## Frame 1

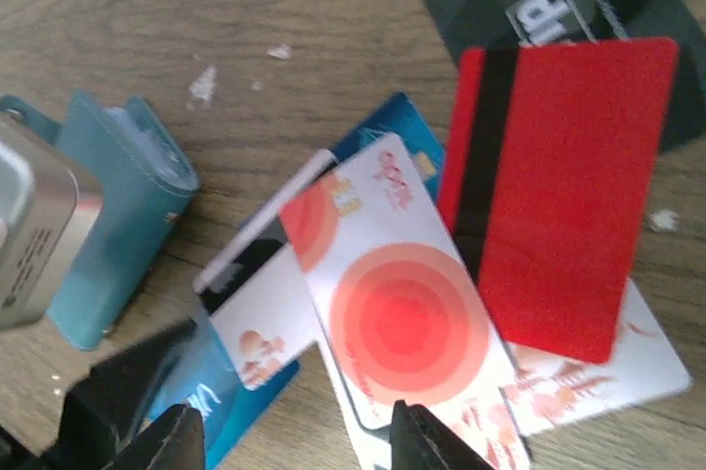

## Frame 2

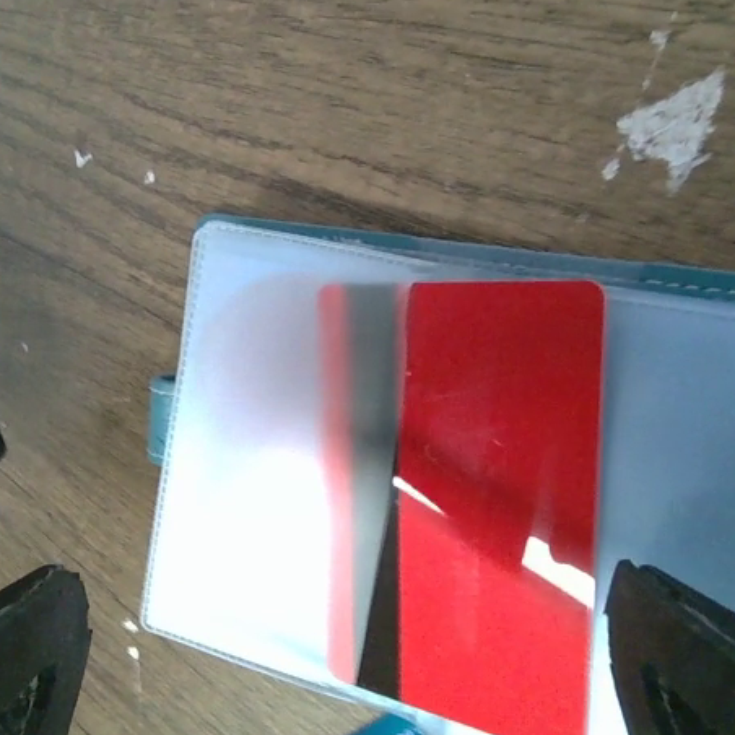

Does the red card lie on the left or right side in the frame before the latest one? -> right
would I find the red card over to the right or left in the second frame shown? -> right
